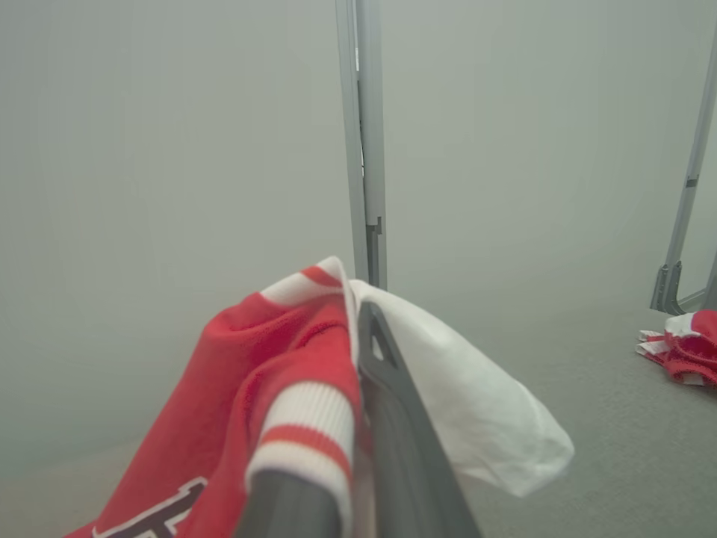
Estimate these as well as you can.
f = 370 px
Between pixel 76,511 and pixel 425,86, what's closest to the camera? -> pixel 76,511
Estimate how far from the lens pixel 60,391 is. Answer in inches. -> 22.1in
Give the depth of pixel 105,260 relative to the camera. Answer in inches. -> 21.5in
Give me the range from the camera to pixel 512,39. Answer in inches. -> 28.1in
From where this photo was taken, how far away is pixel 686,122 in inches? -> 38.3in
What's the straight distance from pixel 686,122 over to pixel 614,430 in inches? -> 42.0in
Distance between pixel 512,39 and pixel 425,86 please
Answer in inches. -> 8.3in
